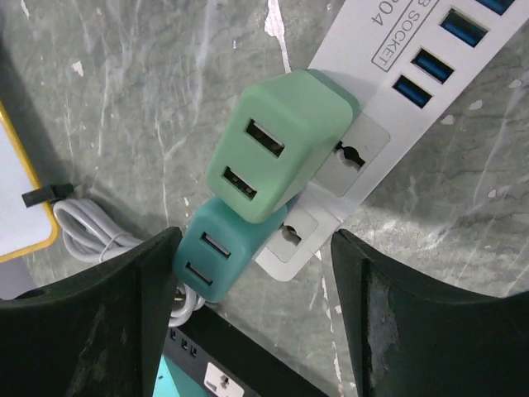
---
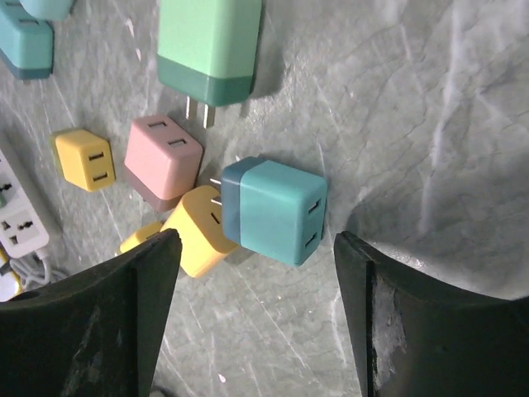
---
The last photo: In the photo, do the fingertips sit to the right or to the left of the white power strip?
right
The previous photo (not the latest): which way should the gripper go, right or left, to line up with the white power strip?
right
